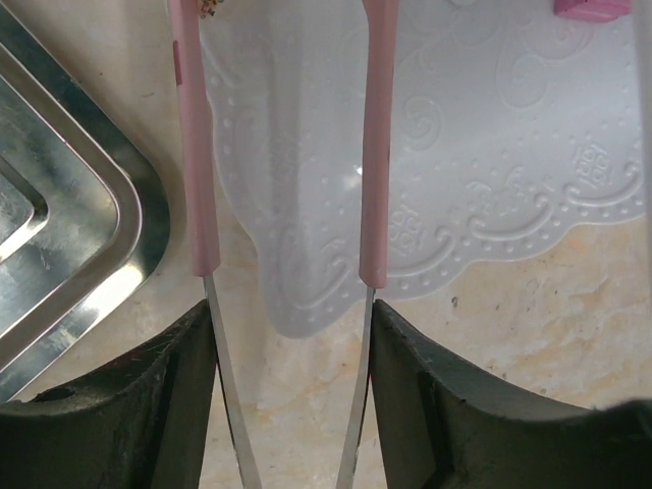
<question>What's the z-distance of the spot at (594, 427) from the camera? Round it.</question>
<answer>I'd say 4cm.</answer>
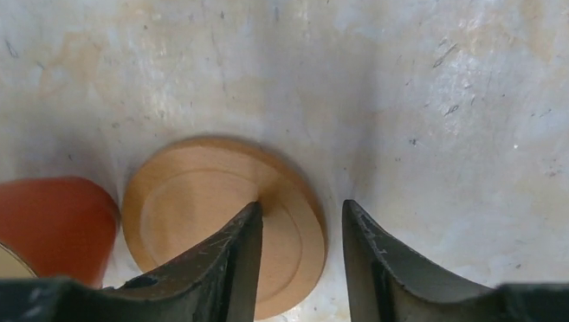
<question>What's the z-distance of the spot at (339, 247) from the camera? Round it.</question>
<answer>I'd say 16cm.</answer>
